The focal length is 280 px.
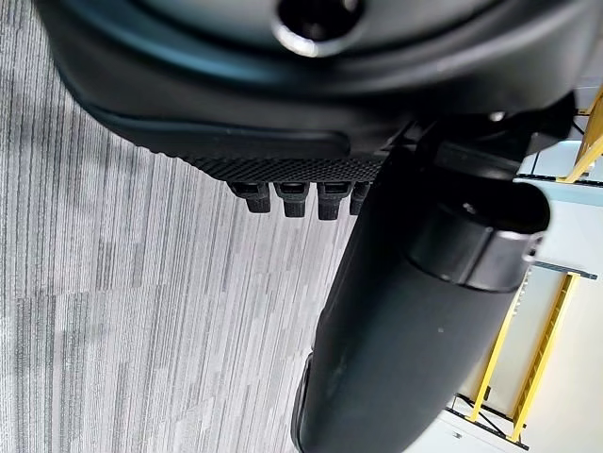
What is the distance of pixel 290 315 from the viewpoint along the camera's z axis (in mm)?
1312

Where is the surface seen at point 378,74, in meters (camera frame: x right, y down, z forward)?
(0.010, -0.027, 0.047)

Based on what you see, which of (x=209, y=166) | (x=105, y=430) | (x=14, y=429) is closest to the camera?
(x=209, y=166)

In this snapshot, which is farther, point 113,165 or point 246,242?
point 246,242

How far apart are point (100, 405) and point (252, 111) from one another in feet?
3.004

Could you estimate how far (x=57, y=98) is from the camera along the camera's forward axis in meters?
0.492

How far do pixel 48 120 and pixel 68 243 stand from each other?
22.6cm

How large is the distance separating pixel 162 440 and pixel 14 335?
0.569 metres

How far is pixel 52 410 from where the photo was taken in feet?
1.969

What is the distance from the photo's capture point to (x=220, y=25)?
44 mm

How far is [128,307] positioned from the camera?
68.7cm

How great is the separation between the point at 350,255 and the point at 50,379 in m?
0.813

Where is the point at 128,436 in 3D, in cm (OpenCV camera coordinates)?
(-50.6, 53.7, 77.0)

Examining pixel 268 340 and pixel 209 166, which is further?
pixel 268 340

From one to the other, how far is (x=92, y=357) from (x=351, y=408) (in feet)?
2.615

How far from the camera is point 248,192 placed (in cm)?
14.5

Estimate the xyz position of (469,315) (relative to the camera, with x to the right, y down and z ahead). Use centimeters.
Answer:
(3.4, 1.7, 6.4)

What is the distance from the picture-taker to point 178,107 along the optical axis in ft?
0.176

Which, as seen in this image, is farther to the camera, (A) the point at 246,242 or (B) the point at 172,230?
(A) the point at 246,242

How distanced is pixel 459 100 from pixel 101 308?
79.4cm

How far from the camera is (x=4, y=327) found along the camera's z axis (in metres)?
0.506

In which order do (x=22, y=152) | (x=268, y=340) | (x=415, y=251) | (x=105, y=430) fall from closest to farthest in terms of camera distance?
(x=415, y=251)
(x=22, y=152)
(x=105, y=430)
(x=268, y=340)

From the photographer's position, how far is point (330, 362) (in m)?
0.083
